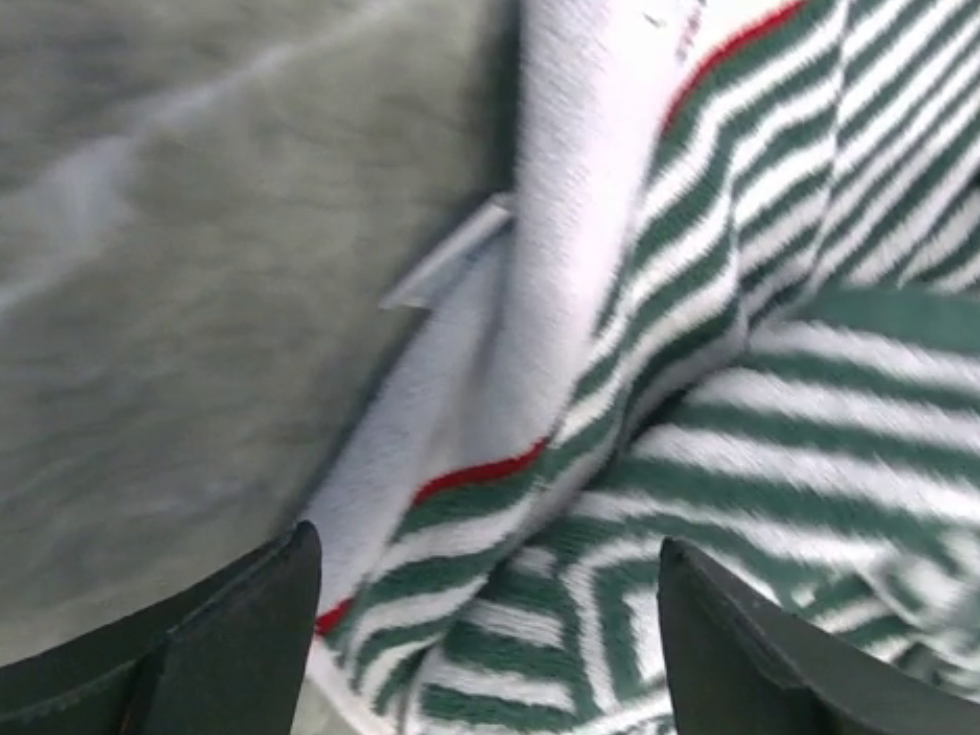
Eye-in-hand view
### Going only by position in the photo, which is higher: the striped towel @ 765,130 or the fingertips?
The striped towel @ 765,130

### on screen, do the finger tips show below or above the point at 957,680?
Above

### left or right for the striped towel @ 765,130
Right

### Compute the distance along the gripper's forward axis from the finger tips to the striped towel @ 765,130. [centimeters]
13 centimeters

